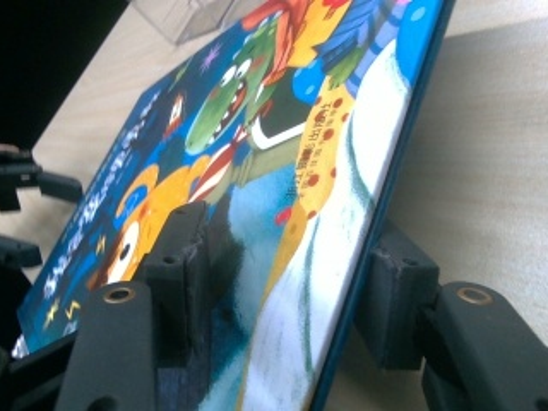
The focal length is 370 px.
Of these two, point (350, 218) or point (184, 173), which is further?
point (184, 173)

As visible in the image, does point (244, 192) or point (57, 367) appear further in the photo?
point (244, 192)

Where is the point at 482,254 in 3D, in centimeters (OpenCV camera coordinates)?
(6.3, 1.5, 11.9)

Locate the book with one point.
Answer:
(254,129)

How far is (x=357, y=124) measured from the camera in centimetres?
9.1

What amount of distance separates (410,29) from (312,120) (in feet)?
0.104

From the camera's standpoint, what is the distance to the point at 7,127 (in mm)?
1119

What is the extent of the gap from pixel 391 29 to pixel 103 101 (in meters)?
0.417

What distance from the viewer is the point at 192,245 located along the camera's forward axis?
0.258ft

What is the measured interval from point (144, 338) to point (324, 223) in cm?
4.5

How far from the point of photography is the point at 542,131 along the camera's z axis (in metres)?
0.127

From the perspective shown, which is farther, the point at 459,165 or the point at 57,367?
the point at 459,165

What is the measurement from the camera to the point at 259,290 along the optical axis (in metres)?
0.086

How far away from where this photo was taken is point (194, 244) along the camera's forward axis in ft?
0.261

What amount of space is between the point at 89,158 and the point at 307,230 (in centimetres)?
34.8

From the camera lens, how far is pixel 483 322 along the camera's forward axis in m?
0.064

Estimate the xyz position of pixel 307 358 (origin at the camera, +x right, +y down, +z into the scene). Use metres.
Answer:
(0.006, 0.028, 0.070)

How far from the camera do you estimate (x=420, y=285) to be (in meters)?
0.072
